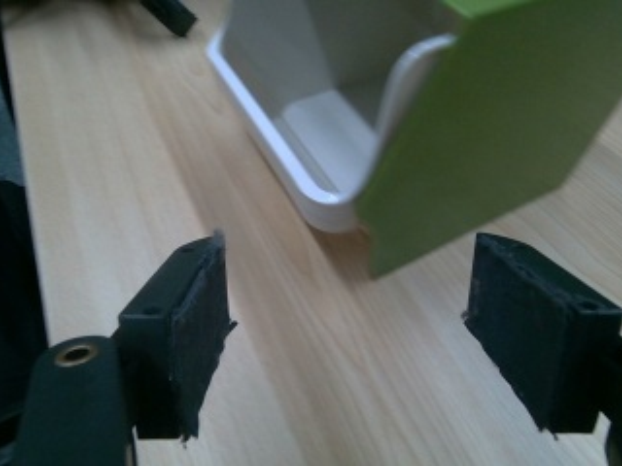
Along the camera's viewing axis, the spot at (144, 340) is 0.07 metres out.
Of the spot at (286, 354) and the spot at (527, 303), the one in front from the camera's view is the spot at (527, 303).
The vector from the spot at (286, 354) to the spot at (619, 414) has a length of 0.14 metres.
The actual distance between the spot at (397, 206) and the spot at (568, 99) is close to 0.09 metres.
